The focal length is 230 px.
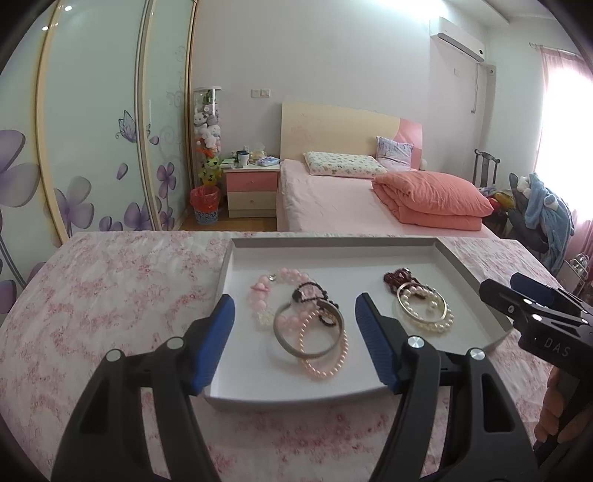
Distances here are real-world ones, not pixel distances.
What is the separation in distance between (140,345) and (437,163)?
3.001 meters

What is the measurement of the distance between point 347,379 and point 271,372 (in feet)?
0.222

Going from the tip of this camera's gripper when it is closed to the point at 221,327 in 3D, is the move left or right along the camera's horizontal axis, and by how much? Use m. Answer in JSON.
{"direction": "left", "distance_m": 0.034}

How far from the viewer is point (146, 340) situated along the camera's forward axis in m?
0.182

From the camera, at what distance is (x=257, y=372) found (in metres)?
0.174

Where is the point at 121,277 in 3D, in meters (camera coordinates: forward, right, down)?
(0.252, -0.248, 0.051)

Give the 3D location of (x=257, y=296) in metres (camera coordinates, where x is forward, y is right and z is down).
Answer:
(0.240, -0.042, 0.059)

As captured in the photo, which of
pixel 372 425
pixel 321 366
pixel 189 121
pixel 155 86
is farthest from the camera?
pixel 189 121

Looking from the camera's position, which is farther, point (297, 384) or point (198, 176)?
point (198, 176)

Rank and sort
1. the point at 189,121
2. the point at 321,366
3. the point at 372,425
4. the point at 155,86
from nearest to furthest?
1. the point at 372,425
2. the point at 321,366
3. the point at 155,86
4. the point at 189,121

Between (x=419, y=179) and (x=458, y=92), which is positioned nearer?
(x=419, y=179)

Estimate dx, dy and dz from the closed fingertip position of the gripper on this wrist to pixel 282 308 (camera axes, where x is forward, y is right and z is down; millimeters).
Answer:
(102, -14, 35)

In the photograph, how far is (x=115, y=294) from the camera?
224mm

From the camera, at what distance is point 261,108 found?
184.2 centimetres

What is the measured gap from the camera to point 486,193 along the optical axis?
172.2 cm

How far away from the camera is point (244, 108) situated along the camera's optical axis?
5.978 feet

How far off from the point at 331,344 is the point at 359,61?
7.926 feet

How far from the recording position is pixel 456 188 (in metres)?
1.078

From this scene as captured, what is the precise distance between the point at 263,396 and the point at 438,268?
0.313m

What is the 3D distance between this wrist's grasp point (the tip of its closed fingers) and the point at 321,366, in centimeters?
9.6

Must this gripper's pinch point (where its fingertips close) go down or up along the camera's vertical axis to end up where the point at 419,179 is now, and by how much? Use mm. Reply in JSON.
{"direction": "up", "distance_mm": 396}

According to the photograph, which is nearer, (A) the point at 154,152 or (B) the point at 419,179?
(B) the point at 419,179

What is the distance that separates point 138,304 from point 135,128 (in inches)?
52.75

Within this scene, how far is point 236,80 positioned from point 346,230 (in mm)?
1741

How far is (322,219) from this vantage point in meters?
1.122

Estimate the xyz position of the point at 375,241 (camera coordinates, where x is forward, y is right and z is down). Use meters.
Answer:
(0.323, 0.117, 0.000)

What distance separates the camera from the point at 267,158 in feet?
6.475
